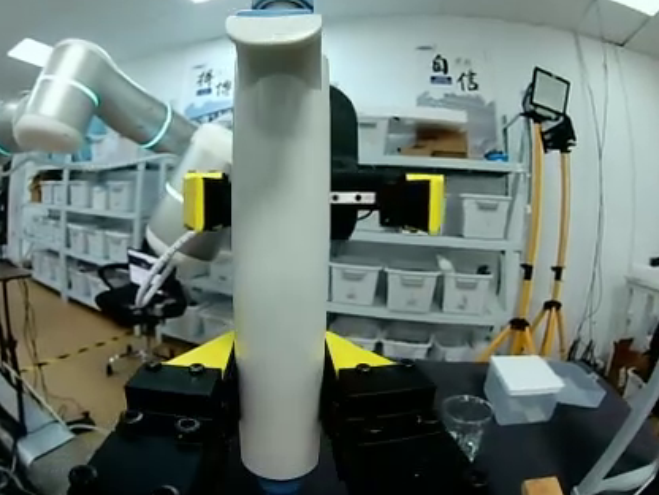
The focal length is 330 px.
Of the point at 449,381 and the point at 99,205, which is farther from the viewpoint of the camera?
the point at 99,205

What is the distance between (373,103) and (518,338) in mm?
1817

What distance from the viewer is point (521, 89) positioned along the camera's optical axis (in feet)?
6.50

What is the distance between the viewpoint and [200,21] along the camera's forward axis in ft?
7.32

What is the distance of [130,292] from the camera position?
1.69 meters

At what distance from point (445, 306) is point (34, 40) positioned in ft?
13.77

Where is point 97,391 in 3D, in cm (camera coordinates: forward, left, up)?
(139.3, 122.7, -84.0)

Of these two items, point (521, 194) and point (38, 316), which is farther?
point (38, 316)

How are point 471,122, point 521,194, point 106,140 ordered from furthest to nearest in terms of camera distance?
1. point 106,140
2. point 471,122
3. point 521,194

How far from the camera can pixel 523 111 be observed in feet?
4.72

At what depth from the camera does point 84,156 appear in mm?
2547

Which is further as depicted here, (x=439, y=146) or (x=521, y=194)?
(x=439, y=146)

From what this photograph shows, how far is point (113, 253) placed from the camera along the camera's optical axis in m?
2.31

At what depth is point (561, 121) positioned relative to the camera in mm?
1484

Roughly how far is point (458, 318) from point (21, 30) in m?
4.36

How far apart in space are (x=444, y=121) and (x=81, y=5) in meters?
2.93

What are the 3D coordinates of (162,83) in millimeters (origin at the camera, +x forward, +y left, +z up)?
(2685, 1606, 1594)

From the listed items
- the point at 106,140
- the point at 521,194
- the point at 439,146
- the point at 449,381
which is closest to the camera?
the point at 449,381

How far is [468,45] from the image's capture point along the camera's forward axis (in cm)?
203.9

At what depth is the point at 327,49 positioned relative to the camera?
7.524 ft

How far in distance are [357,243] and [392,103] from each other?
1030 mm

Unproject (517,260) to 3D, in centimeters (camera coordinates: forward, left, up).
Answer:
(194.9, -123.7, -11.5)

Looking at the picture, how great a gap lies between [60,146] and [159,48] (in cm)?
318.1
